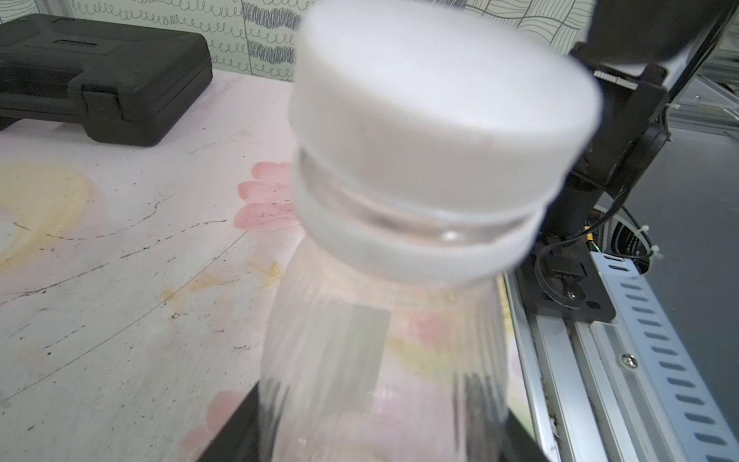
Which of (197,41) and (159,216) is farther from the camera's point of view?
(197,41)

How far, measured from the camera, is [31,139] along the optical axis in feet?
1.16

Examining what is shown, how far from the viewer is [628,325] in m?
0.27

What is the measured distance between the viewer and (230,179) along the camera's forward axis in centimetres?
34.5

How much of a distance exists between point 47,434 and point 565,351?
326 millimetres

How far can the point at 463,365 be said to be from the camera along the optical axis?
0.165 feet

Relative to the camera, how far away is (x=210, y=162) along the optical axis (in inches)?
14.17

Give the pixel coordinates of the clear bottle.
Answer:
(379,356)

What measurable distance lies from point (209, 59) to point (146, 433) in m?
0.44

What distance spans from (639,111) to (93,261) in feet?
1.30

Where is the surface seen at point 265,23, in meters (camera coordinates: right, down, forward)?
(-0.175, -0.329, 0.541)

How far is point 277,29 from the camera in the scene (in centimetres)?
54.5

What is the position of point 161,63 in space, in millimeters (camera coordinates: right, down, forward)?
(-235, -178, 367)

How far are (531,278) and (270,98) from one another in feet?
1.32

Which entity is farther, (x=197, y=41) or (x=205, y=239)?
(x=197, y=41)

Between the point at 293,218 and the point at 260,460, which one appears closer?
the point at 260,460

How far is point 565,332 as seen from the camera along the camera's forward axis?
0.873 feet

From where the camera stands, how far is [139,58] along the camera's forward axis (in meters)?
0.37
